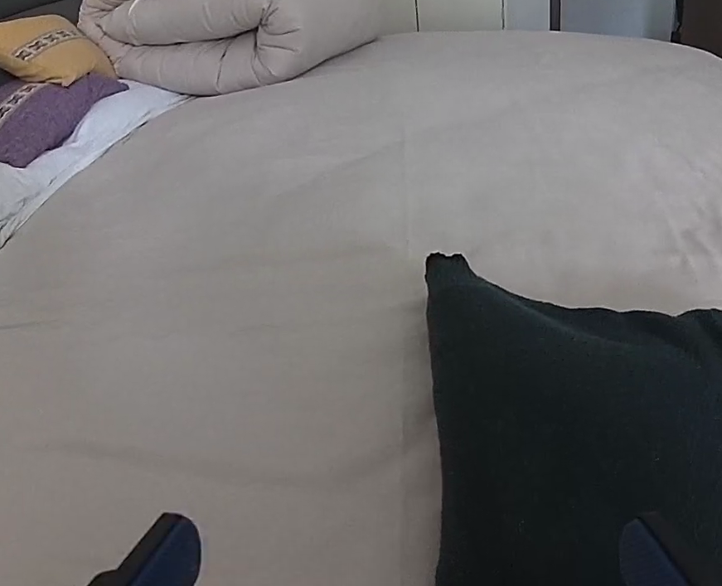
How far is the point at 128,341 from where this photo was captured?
0.389 meters

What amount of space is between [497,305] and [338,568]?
0.174 m

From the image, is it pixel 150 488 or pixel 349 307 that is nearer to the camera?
pixel 150 488

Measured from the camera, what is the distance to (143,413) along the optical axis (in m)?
0.320

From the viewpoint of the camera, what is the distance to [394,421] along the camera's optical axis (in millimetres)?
281

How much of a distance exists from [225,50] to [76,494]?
3.470 feet

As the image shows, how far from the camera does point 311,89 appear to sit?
93.8 cm

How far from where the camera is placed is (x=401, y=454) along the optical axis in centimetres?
26.1

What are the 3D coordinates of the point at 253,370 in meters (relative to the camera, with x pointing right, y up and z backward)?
(-0.073, -0.051, -0.335)

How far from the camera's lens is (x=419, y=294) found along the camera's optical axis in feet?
1.227

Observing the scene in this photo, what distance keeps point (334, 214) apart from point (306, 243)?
5.4 cm

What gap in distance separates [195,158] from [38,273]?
11.43 inches

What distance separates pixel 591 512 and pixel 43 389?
16.08 inches

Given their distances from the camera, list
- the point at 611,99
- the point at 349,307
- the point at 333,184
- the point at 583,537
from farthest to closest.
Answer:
the point at 611,99 → the point at 333,184 → the point at 349,307 → the point at 583,537

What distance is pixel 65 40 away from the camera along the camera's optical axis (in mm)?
1008

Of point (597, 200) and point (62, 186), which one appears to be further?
point (62, 186)

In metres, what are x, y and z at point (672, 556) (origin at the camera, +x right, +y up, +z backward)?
(0.063, -0.052, -0.079)

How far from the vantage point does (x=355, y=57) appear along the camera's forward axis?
1.165 meters

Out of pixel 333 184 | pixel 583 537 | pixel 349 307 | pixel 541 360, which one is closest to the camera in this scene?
pixel 583 537

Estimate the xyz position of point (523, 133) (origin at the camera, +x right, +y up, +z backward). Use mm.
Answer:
(204, 213, -616)

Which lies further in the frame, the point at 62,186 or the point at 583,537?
the point at 62,186

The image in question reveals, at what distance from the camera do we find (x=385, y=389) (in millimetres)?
302

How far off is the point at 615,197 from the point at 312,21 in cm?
83.4
